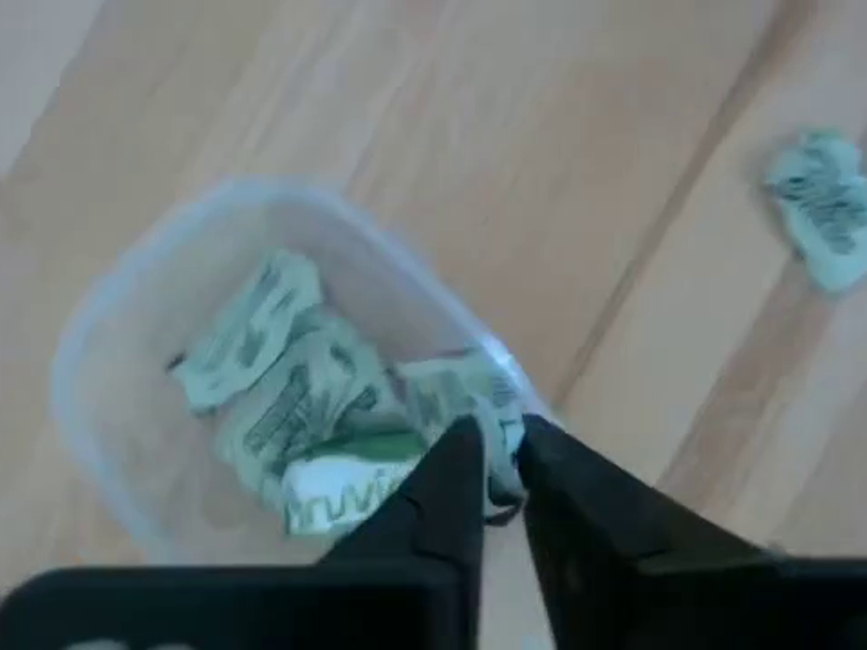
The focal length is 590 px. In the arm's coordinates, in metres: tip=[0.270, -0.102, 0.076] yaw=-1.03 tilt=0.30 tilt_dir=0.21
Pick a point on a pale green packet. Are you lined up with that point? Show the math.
Pale green packet: pixel (470, 401)
Where the gripper would land: (468, 399)
Offset right in the picture: about 0.000 m
Offset up in the picture: about 0.000 m
Picture right, in the arm's axes = (cos(yaw), sin(yaw)) = (cos(-1.03), sin(-1.03)) = (0.515, -0.857)
Picture up, in the arm's axes = (-sin(yaw), cos(yaw)) = (0.857, 0.515)
Move = offset right * picture right + offset up * picture up = 0.000 * (0.515, -0.857) + 0.000 * (0.857, 0.515) = (0.000, 0.000) m
New position = tip + move = (0.270, -0.102) + (0.000, 0.000) = (0.270, -0.102) m
Length of the move = sqrt(0.000^2 + 0.000^2) = 0.000 m
Lined up (within 0.02 m)? 0.000 < 0.02, so yes
